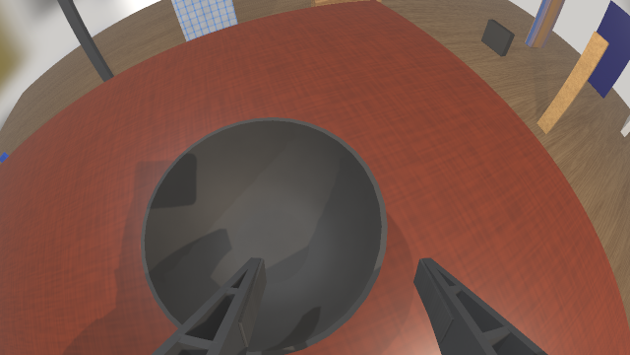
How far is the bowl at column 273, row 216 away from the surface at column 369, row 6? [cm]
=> 43.5 cm
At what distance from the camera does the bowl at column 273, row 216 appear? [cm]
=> 18.2 cm
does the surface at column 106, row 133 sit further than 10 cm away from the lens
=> Yes
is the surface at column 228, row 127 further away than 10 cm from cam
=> Yes
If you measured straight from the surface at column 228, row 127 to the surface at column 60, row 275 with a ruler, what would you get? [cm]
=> 25.6 cm
